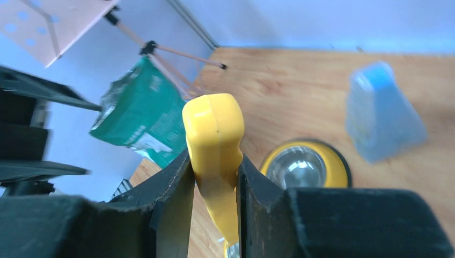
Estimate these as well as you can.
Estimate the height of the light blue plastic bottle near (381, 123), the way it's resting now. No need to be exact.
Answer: 20 cm
